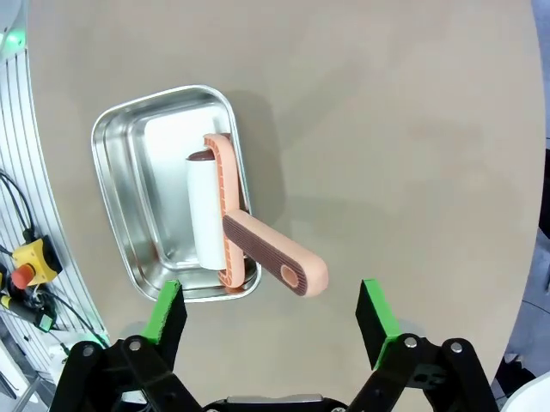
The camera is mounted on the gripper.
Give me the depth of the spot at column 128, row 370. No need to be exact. 0.09 m.
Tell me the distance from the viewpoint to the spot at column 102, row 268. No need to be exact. 0.34 m.
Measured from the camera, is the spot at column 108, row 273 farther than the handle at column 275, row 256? Yes.
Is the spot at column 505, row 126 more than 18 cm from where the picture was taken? Yes.
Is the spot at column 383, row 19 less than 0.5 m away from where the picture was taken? Yes.
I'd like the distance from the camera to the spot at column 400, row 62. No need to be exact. 0.26 m.
